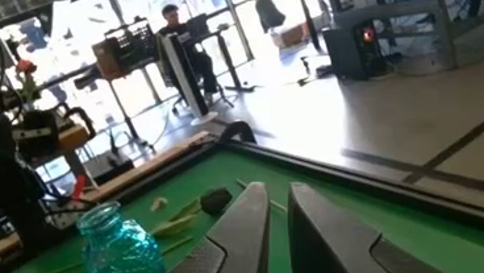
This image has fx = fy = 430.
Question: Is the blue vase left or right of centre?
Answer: left

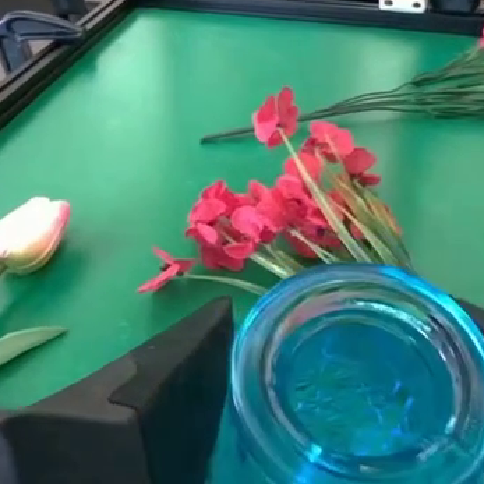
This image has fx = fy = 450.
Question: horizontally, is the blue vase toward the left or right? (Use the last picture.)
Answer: right

